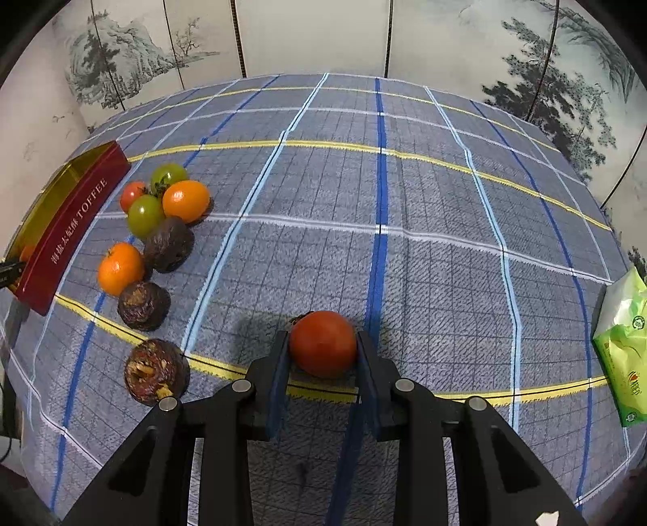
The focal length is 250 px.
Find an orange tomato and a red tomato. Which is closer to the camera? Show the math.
Orange tomato: pixel (185, 200), depth ≈ 15.8 cm
Red tomato: pixel (322, 338), depth ≈ 10.4 cm
Comparison: 10.4 < 15.8
Answer: red tomato
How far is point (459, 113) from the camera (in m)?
0.302
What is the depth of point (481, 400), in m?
0.064
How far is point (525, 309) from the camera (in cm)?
13.3
